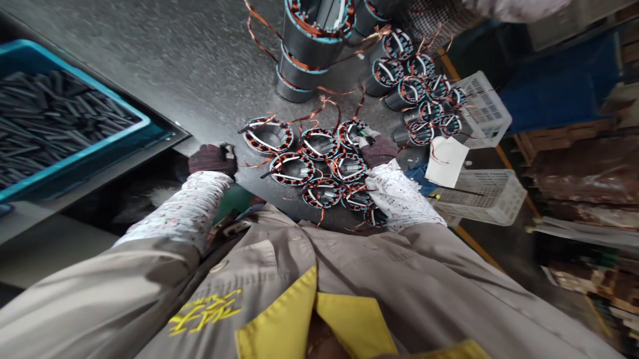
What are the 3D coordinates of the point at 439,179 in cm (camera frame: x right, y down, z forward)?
(48.3, -0.7, 61.8)

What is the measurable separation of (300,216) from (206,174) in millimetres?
300

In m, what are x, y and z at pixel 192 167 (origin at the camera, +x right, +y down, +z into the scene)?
(-0.287, -0.038, 0.361)

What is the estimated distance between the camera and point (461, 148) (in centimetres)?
65.1

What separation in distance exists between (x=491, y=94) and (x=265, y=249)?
1.891 meters

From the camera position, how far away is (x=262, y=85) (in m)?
0.432

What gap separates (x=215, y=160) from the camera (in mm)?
356

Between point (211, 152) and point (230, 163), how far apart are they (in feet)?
0.165

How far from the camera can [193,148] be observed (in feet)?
1.285

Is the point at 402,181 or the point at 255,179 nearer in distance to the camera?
the point at 402,181

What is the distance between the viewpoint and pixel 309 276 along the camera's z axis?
0.164 meters

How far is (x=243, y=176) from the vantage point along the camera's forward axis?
44.0 cm

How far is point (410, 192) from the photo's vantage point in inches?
13.36

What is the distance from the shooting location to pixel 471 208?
109.7 cm

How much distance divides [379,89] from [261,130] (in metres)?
0.451

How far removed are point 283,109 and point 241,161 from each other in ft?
0.768

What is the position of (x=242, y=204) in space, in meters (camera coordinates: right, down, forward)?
(-0.535, 0.225, 1.120)

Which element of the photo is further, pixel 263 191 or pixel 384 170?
pixel 263 191

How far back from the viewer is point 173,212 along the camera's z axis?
227mm

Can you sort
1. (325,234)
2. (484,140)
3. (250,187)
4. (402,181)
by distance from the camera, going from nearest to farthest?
(325,234) → (402,181) → (250,187) → (484,140)

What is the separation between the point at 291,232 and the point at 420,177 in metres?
0.598

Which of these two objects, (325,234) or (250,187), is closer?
(325,234)

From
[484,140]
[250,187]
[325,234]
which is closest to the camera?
[325,234]
